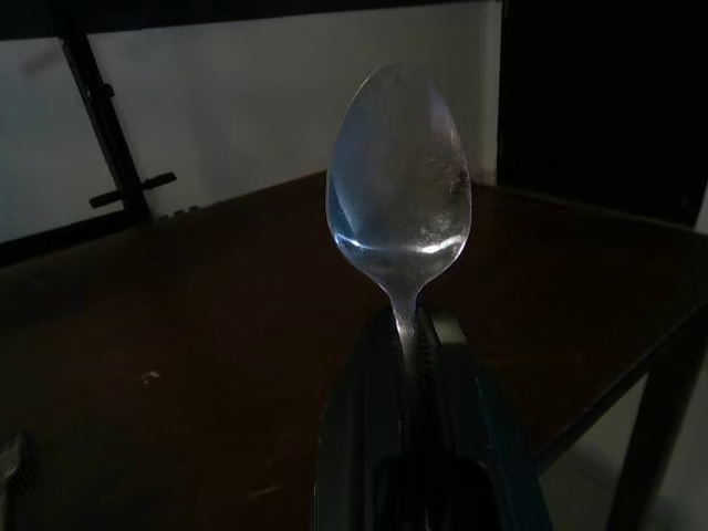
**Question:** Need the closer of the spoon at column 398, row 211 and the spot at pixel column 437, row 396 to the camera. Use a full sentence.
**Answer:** Of the spoon at column 398, row 211 and the spot at pixel column 437, row 396, the shallower in depth is the spot at pixel column 437, row 396.

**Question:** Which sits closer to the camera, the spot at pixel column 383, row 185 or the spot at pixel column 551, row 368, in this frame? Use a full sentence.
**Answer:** For the spot at pixel column 383, row 185 versus the spot at pixel column 551, row 368, closer to the camera is the spot at pixel column 383, row 185.

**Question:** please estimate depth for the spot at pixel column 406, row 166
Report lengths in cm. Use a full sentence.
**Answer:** Seen from the camera, the spot at pixel column 406, row 166 lies at a depth of 11.9cm.

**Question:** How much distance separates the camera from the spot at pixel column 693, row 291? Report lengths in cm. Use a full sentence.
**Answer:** From the viewpoint of this photo, the spot at pixel column 693, row 291 is 41.3cm away.

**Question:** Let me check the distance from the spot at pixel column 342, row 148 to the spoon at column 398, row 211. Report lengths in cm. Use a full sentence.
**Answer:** The spot at pixel column 342, row 148 and the spoon at column 398, row 211 sit about 2.4cm from each other.

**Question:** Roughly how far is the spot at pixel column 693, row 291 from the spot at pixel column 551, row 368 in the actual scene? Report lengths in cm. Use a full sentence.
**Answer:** The real-world distance between the spot at pixel column 693, row 291 and the spot at pixel column 551, row 368 is approximately 18.6cm.

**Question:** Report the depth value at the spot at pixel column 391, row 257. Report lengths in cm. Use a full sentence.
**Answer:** The distance from the camera to the spot at pixel column 391, row 257 is 11.5cm.

